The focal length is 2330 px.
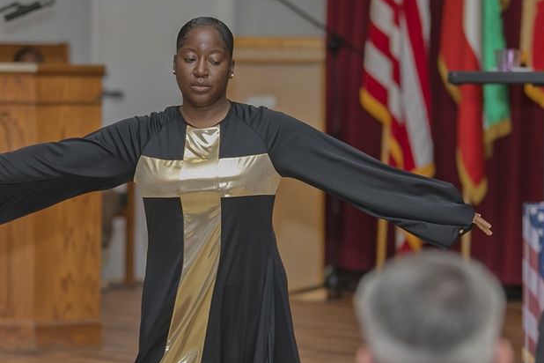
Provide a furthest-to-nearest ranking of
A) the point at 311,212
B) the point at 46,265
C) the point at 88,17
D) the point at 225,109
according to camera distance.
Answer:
the point at 88,17
the point at 311,212
the point at 46,265
the point at 225,109

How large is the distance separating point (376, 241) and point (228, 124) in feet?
26.0

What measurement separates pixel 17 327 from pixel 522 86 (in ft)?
12.8

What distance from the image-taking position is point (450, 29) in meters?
12.4

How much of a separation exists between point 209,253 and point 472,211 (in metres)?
0.81

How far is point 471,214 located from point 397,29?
20.1 ft

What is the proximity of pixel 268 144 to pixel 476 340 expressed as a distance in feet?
13.2

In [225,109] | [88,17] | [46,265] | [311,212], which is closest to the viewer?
[225,109]

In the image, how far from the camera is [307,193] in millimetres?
13467

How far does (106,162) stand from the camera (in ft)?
22.0

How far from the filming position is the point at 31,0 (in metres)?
16.3

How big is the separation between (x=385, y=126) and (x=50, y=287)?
9.81 feet

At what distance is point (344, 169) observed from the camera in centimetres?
669

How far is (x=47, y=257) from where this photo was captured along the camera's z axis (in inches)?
417

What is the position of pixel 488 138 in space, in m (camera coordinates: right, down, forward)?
(1.15, -0.23, 12.28)

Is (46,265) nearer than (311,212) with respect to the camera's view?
Yes

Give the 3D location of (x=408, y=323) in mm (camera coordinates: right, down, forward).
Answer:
(152, 158, 2583)

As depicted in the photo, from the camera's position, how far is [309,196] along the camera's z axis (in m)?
13.5

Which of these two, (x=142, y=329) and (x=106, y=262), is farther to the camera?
(x=106, y=262)

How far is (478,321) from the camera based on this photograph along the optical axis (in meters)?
2.61

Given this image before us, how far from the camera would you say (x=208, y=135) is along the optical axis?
6.56 metres

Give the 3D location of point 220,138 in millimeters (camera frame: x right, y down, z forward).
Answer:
(-145, -120, 6553)

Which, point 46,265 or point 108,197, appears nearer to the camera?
point 46,265
